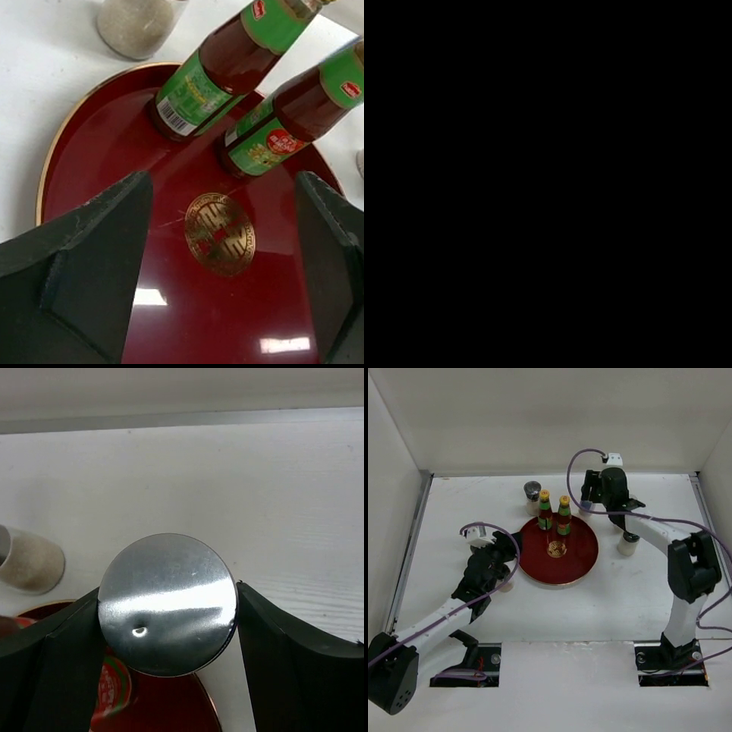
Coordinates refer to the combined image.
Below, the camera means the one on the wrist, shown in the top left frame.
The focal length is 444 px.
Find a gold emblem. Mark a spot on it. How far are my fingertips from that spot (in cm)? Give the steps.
Where the fingertips would meet: at (221, 181), depth ≈ 14.9 cm
Gold emblem: at (219, 233), depth ≈ 36.2 cm
Forward = object depth − fingertip depth = 36.2 − 14.9 = 21.3 cm
Right of the fingertips ≈ -0.8 cm
Down from the fingertips ≈ 6.7 cm
Total distance = √(forward² + right² + down²) = √(21.3² + (-0.8)² + 6.7²) = 22.3 cm
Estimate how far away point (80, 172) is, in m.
0.313
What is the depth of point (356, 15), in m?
0.728
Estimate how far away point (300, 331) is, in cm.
36.6
